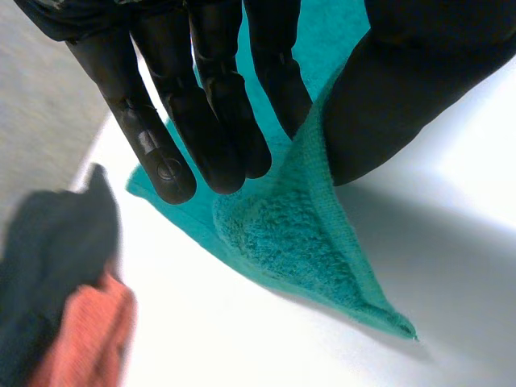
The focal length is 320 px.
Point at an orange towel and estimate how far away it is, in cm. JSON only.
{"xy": [83, 358], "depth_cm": 26.3}
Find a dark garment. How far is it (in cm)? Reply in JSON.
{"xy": [83, 229], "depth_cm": 40.1}
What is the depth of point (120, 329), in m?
0.293
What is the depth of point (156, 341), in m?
0.278
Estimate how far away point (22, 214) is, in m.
0.471
